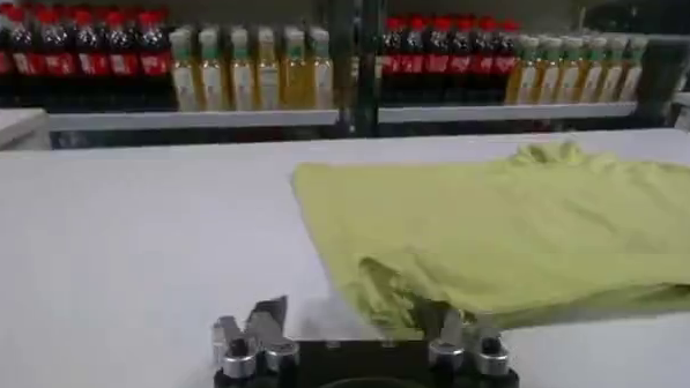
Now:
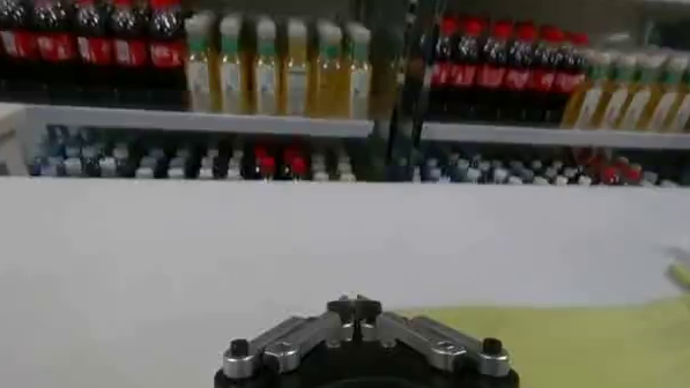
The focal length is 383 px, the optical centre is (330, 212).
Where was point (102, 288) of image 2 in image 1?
[126, 201]
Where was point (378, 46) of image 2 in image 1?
[335, 44]
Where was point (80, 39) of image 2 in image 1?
[81, 56]
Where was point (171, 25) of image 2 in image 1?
[158, 39]
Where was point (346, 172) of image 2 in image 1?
hidden
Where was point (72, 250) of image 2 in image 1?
[102, 185]
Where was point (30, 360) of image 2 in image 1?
[90, 230]
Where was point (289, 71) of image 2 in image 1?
[262, 70]
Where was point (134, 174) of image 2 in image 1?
hidden
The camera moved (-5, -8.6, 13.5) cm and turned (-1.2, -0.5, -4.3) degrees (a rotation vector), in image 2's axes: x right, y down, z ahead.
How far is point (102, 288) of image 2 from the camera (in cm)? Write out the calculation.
Match in image 1: (126, 201)
Lens distortion: small
With the camera's turn undone = (126, 201) rotated by (1.2, 0.5, 4.3) degrees = (132, 178)
Disparity in y = 178 − 288 = -110 px
Pixels from centre = 178 − 212 = -34 px
Depth = (focal length × move down − pixels from centre × move ahead) / disparity = (383 × (-8.6) − (-34) × 13.5) / (-110) = (-3293.8 − (-459)) / (-110) = -2834.8 / (-110) = 25.8 cm
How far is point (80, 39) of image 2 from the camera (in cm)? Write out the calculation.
Match in image 1: (81, 56)
Lens distortion: small
With the camera's turn undone = (81, 56) rotated by (1.2, 0.5, 4.3) degrees = (96, 29)
Disparity in x = 96 − 80 = 16 px
Pixels from centre = 96 − 330 = -234 px
Depth = (focal length × move right − pixels from centre × move ahead) / disparity = (383 × (-5) − (-234) × 13.5) / 16 = (-1915 − (-3159)) / 16 = 1244 / 16 = 77.8 cm
